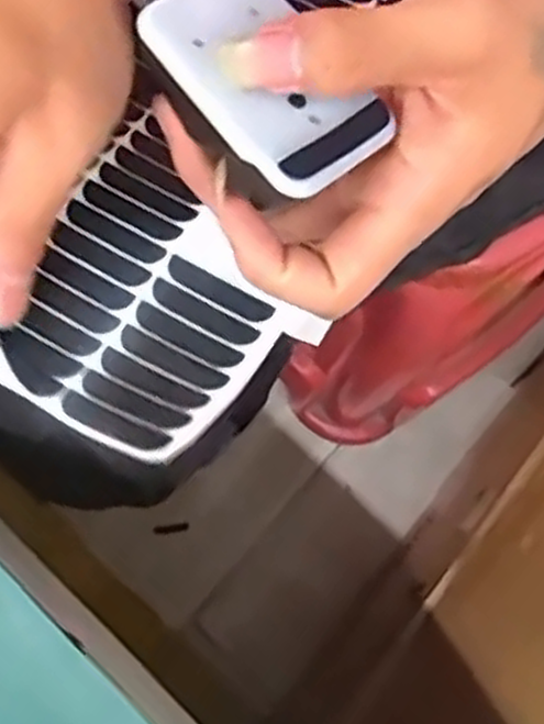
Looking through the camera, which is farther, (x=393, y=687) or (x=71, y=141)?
(x=393, y=687)

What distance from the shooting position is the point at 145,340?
0.261 metres

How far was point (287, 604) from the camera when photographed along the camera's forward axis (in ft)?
3.175

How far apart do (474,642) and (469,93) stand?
52.7 cm

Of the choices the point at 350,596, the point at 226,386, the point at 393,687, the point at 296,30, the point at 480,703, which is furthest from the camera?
the point at 350,596

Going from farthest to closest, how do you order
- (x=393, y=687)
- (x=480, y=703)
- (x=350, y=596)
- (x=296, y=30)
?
1. (x=350, y=596)
2. (x=393, y=687)
3. (x=480, y=703)
4. (x=296, y=30)

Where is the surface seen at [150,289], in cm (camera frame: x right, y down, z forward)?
(-3.8, -2.3, 26.6)

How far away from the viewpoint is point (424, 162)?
233 millimetres

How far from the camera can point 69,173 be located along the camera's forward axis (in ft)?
0.778

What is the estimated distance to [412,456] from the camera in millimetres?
1012

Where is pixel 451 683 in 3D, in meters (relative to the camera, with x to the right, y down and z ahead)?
(0.123, 0.222, 0.661)

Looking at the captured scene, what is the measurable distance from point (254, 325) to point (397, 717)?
1.628ft

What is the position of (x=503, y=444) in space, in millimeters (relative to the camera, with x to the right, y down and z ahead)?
(219, 74, 871)

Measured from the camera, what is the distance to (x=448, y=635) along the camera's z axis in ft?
2.280

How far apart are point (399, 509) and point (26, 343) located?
783 millimetres

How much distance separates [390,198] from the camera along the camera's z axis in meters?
0.237

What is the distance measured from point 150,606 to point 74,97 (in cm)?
80.4

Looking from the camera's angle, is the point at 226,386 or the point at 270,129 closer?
the point at 270,129

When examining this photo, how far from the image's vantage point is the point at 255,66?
0.708 ft

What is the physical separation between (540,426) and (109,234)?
1.997 ft

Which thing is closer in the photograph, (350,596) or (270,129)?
(270,129)

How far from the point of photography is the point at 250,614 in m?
0.965

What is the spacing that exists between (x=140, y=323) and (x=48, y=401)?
0.036m
